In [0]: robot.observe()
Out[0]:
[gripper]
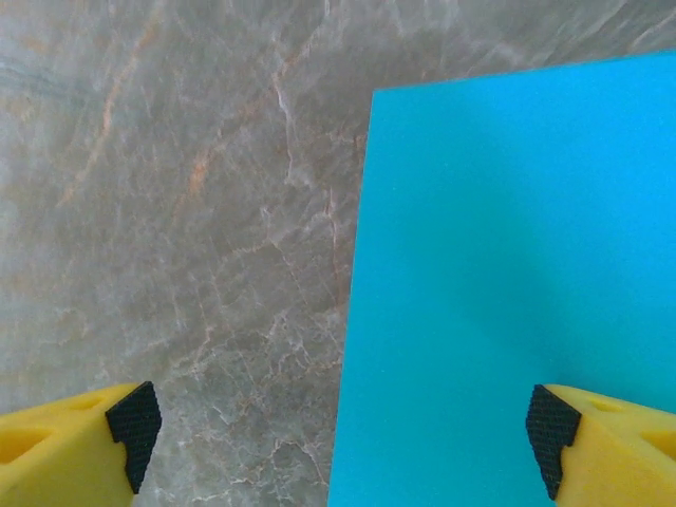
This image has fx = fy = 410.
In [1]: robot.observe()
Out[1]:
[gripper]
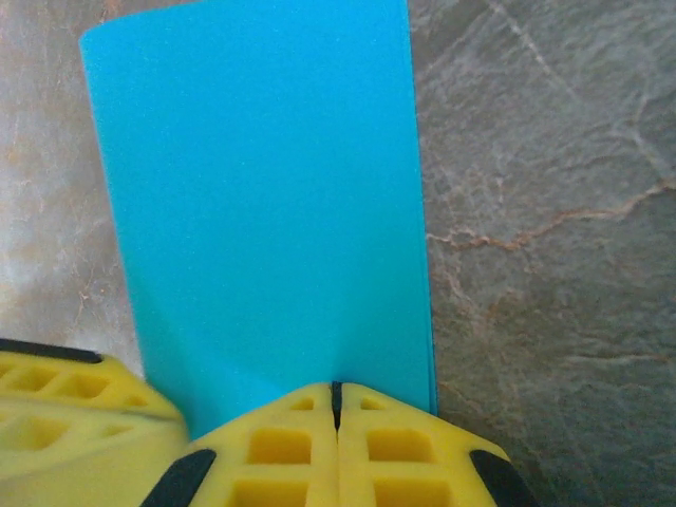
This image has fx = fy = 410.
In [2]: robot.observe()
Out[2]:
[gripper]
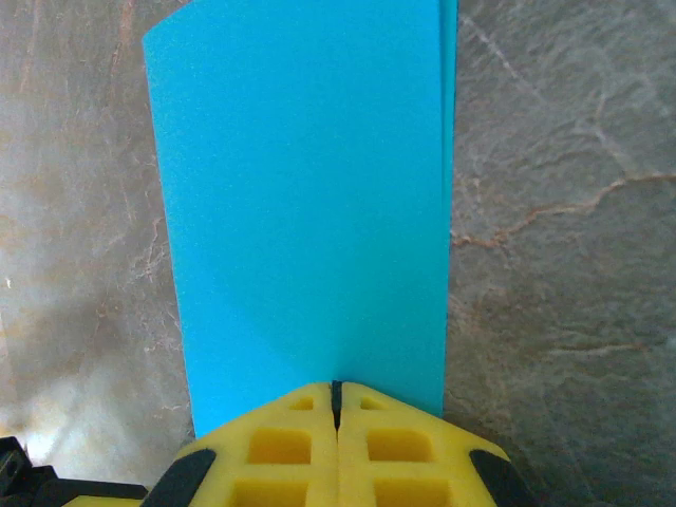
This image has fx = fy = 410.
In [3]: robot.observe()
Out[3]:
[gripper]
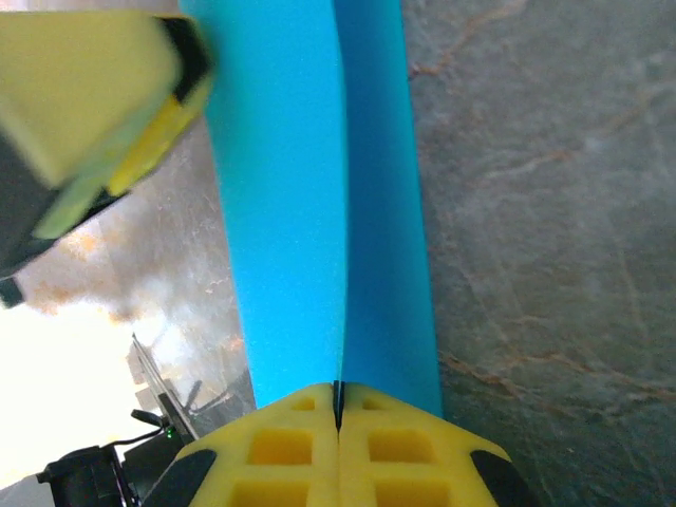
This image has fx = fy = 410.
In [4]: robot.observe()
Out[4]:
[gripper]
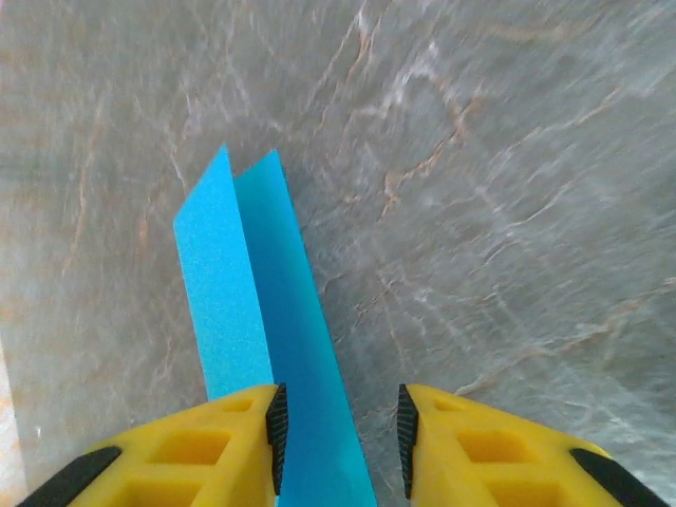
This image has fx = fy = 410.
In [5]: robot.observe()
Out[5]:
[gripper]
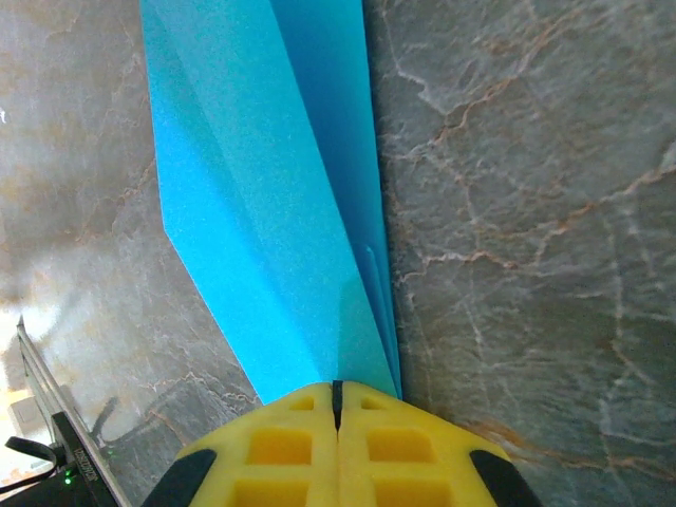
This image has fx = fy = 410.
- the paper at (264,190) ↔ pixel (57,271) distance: 289 millimetres
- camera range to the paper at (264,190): 90 millimetres
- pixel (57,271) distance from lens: 302 millimetres
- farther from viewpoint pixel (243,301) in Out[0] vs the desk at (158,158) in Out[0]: the desk at (158,158) in Out[0]
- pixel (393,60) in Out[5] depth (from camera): 71 millimetres
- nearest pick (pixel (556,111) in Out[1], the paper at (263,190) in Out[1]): pixel (556,111) in Out[1]
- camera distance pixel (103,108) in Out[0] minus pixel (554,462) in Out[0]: 178 millimetres
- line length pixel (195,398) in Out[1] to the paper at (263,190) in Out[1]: 80 millimetres
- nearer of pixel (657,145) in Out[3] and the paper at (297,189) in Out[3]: pixel (657,145) in Out[3]
